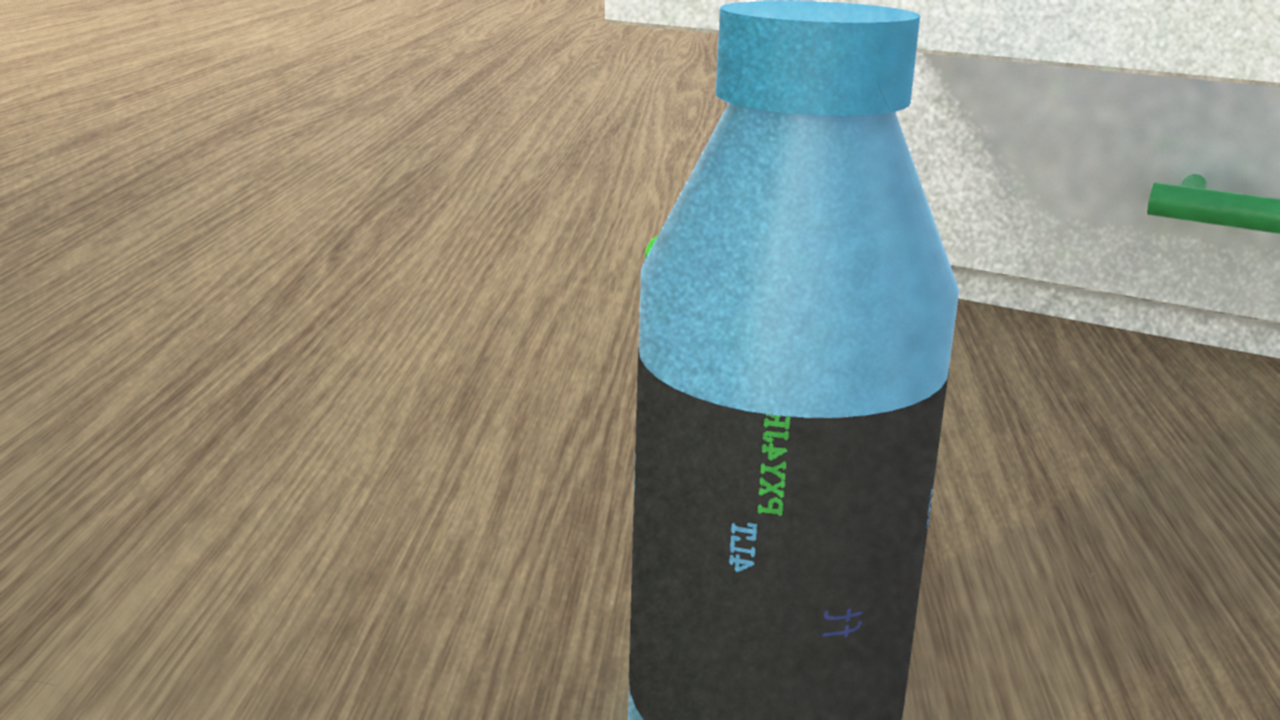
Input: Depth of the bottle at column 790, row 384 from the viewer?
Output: About 17.7 cm.
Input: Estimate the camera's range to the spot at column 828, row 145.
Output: About 17.5 cm.
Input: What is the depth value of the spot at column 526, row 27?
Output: About 128.3 cm.
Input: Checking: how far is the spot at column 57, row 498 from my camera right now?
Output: About 31.6 cm.
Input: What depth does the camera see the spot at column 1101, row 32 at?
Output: About 23.9 cm.
